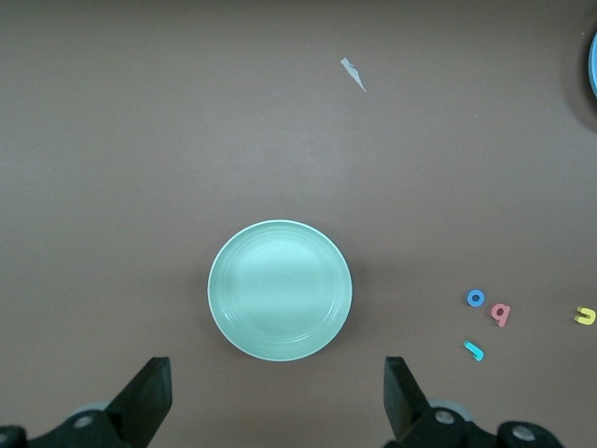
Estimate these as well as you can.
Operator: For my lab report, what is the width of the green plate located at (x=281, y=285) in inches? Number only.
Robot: 7.7
